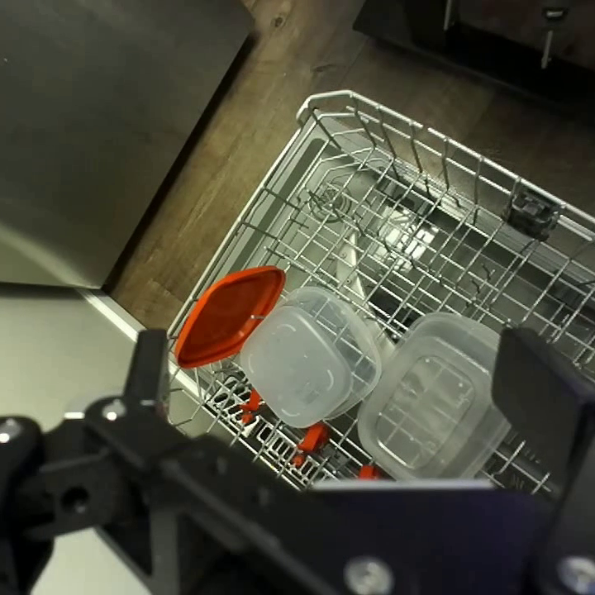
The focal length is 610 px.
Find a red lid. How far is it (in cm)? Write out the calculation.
Location: (240, 298)
Edges: (184, 367), (266, 266)
Size in the image = √((266 − 184)² + (367 − 266)²) = 130 px
Physical size ≈ 17.4 cm
Depth = focal length × physical size / size in the image = 610 × 17.4 / 130 = 81.6 cm
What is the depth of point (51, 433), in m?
0.117
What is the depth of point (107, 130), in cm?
118.5
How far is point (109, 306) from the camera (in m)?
1.531
